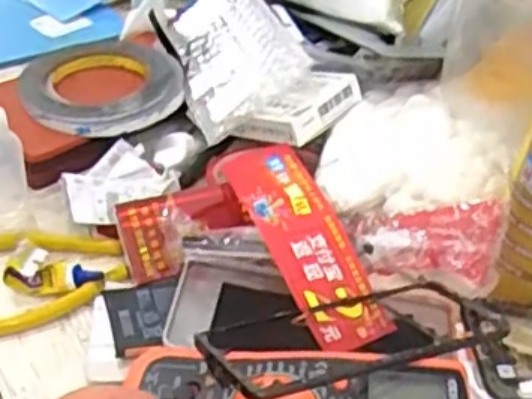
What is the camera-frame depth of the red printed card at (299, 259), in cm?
53.5
